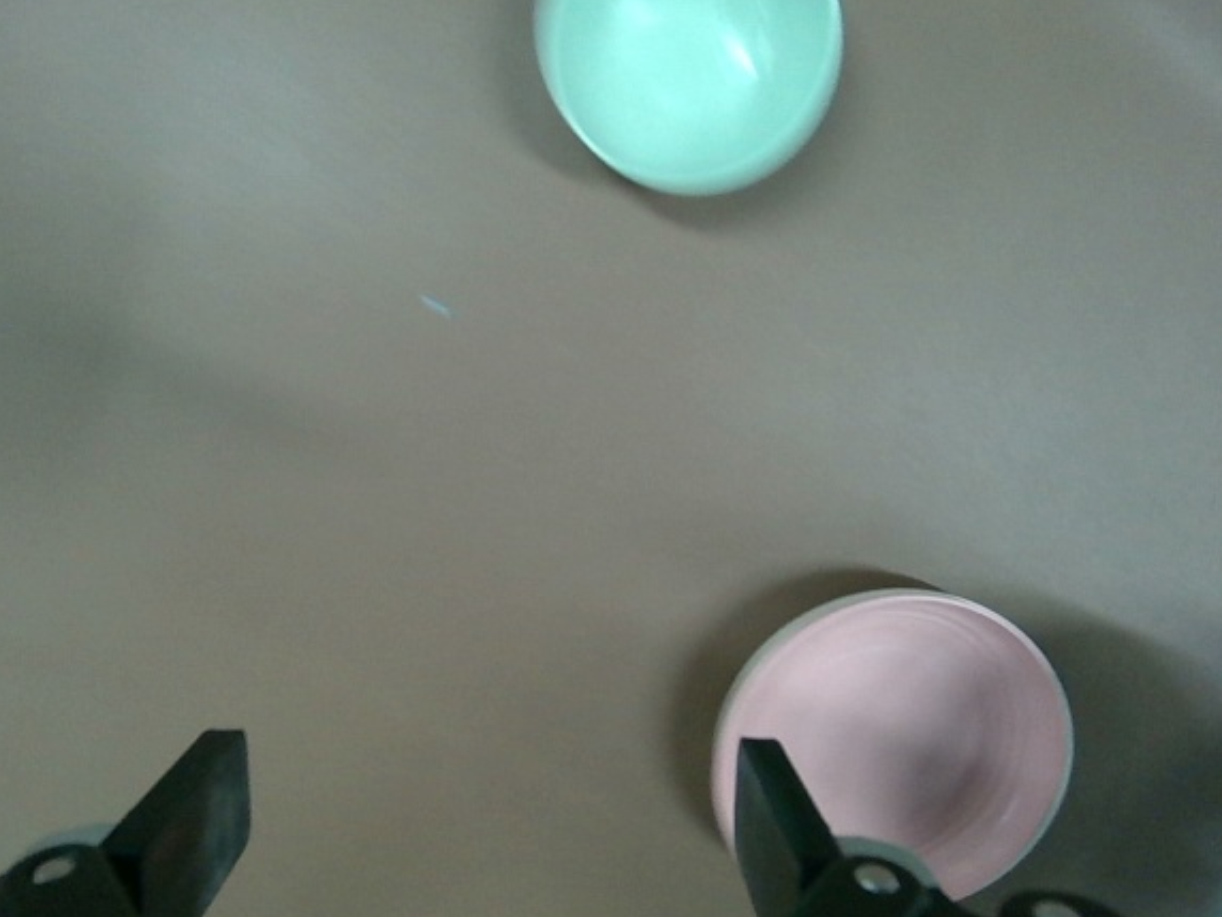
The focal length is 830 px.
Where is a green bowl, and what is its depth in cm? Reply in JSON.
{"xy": [688, 65], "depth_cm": 41.1}
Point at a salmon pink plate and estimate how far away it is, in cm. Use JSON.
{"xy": [894, 738], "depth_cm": 45.7}
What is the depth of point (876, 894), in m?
0.103
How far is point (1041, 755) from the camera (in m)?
0.437
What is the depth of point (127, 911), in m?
0.098
